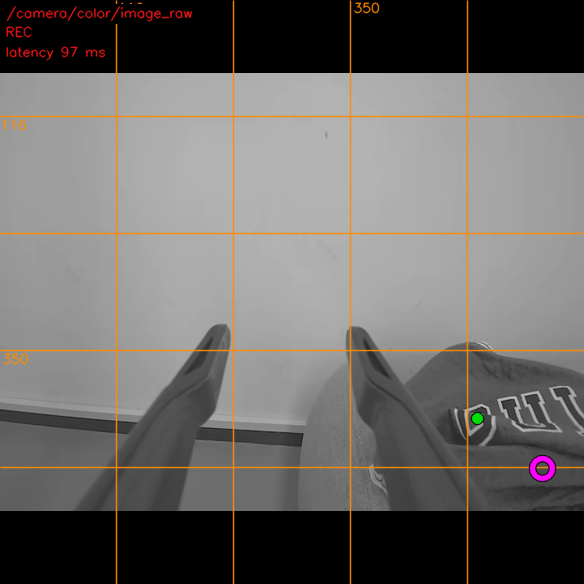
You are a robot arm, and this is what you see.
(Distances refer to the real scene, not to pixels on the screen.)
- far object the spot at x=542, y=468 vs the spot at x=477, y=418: the spot at x=477, y=418
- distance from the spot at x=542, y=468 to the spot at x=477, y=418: 40 millimetres
